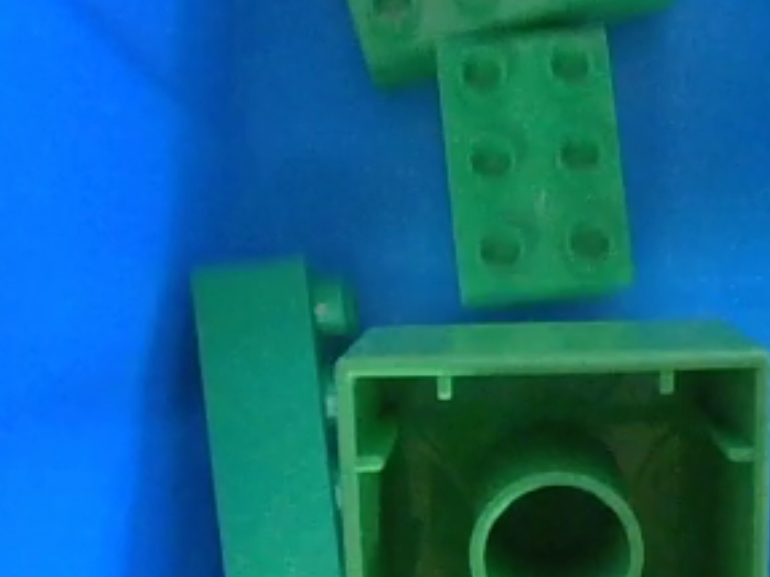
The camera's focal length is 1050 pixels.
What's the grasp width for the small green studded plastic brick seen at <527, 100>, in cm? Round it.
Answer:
3 cm.
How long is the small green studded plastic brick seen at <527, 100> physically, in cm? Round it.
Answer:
5 cm.
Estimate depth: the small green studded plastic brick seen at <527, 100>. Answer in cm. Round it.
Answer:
19 cm.
